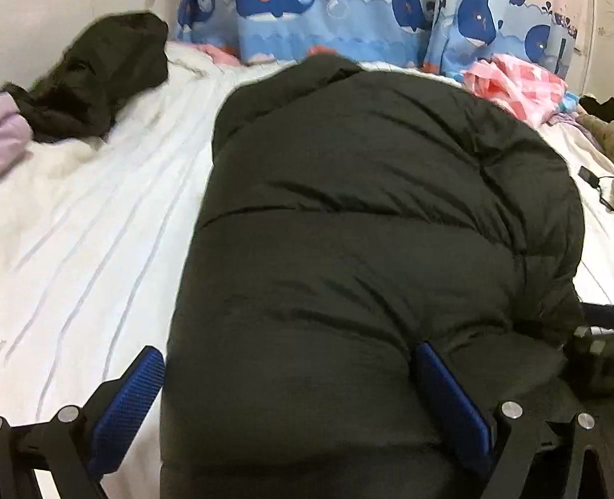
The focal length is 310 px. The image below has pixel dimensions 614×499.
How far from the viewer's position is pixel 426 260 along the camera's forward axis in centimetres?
13.0

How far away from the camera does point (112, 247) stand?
0.924ft

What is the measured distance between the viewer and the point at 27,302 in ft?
0.662

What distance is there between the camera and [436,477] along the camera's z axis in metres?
0.065

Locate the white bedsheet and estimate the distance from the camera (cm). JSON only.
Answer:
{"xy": [53, 268], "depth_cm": 24.3}

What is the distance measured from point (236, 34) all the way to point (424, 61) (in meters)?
0.684

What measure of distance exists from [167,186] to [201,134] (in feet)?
0.587

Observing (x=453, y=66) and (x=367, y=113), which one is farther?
(x=453, y=66)

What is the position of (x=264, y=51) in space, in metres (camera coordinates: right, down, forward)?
(-0.131, -0.671, 0.886)

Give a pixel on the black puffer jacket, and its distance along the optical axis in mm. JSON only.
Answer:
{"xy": [368, 238], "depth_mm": 130}

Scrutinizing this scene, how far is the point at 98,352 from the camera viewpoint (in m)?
0.186

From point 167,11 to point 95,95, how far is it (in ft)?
2.305

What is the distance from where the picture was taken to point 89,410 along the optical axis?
62mm

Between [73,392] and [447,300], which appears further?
[73,392]

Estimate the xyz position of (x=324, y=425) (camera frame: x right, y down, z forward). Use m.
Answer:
(0.006, 0.050, 0.078)

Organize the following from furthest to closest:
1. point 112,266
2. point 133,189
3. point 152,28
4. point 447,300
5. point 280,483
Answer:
point 152,28, point 133,189, point 112,266, point 447,300, point 280,483

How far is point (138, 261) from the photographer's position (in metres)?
0.269

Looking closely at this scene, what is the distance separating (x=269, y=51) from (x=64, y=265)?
94.6cm

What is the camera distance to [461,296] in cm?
12.7
